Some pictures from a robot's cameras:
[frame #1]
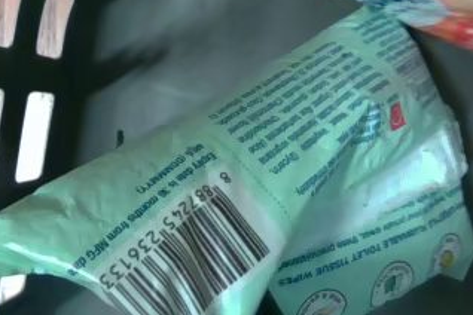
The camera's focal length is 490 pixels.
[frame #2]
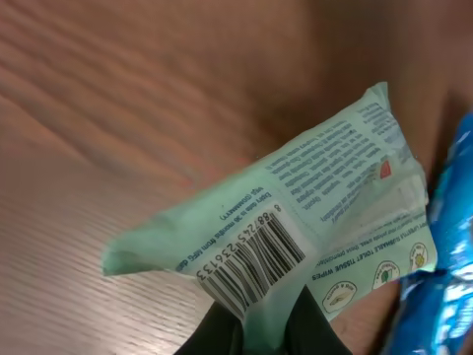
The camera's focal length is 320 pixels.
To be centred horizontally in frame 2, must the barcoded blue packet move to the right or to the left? Left
